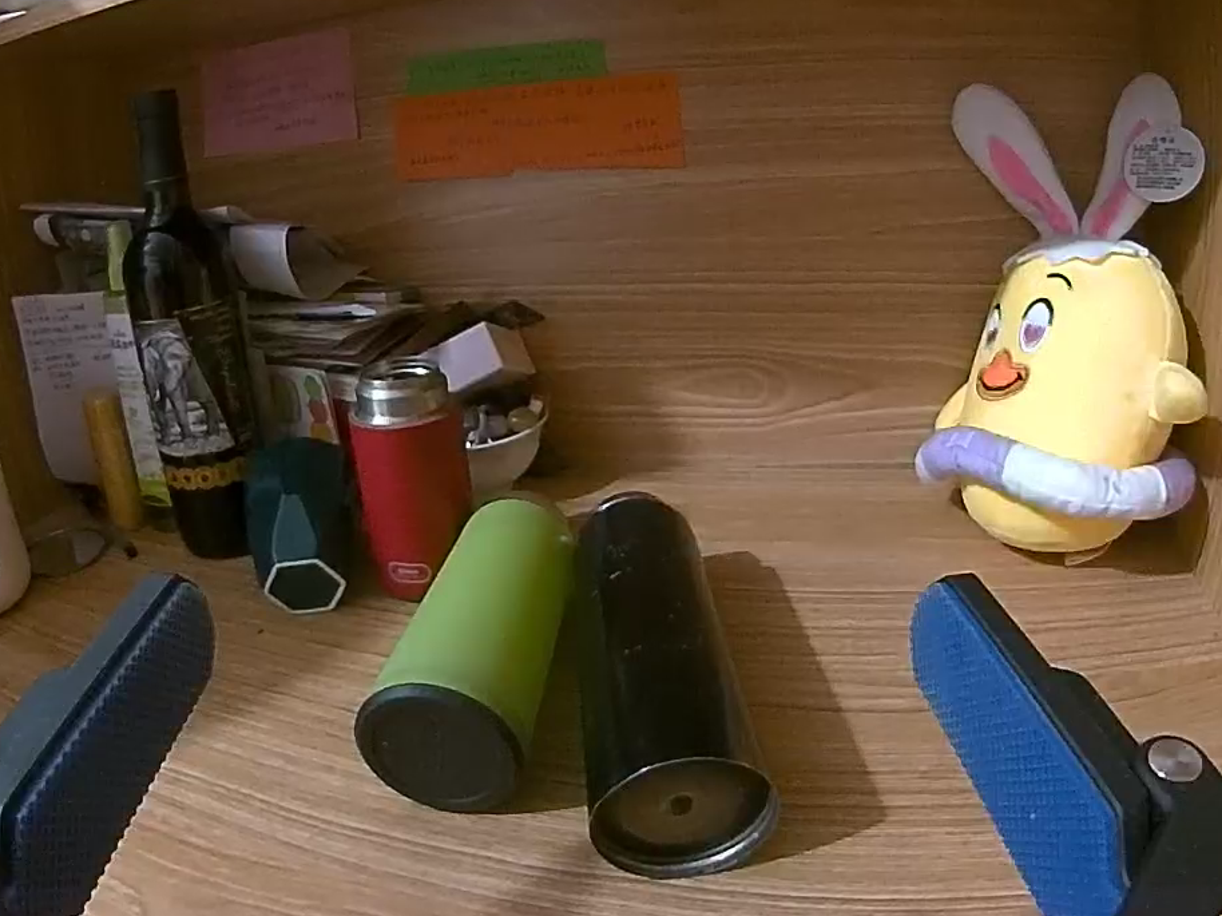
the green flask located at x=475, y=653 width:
6.1 centimeters.
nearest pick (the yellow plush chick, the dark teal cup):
The yellow plush chick.
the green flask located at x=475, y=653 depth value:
29.9 centimeters.
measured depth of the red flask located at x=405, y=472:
41.3 centimeters.
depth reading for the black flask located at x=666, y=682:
27.4 centimeters.
